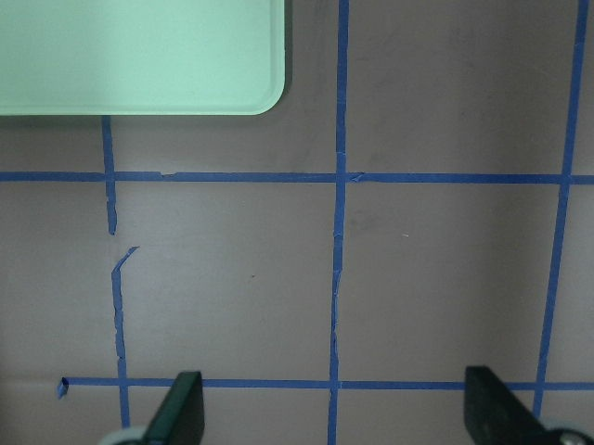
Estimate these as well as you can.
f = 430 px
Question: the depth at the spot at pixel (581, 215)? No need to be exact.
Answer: I'd say 456 mm.

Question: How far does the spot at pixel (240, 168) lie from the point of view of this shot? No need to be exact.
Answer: It's roughly 451 mm from the lens.

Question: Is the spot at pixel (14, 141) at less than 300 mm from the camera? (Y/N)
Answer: N

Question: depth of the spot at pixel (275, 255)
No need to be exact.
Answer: The depth is 468 mm.

